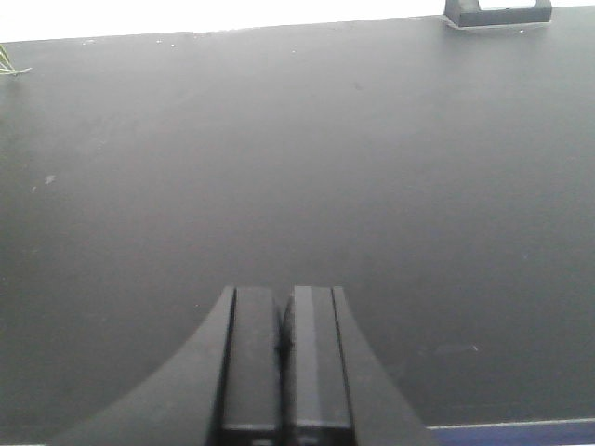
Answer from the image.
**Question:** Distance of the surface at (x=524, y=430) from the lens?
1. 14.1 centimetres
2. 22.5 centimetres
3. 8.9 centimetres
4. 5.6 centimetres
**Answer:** 2.

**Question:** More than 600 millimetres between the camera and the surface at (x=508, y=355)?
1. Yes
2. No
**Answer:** 2.

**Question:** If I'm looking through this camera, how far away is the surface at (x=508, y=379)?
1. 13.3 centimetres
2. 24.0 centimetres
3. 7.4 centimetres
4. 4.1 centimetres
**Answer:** 2.

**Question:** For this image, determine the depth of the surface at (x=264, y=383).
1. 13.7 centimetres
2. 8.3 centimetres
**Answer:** 2.

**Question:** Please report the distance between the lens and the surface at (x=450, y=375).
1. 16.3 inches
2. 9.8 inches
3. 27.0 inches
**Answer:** 2.

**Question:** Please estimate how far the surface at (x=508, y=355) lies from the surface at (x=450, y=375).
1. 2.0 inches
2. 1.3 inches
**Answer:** 2.

